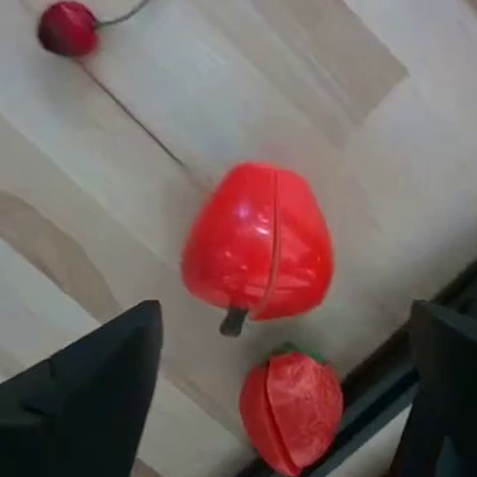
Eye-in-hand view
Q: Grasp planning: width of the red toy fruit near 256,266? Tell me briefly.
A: Maybe 5.6cm.
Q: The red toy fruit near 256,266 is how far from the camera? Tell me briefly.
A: Approximately 15.6cm.
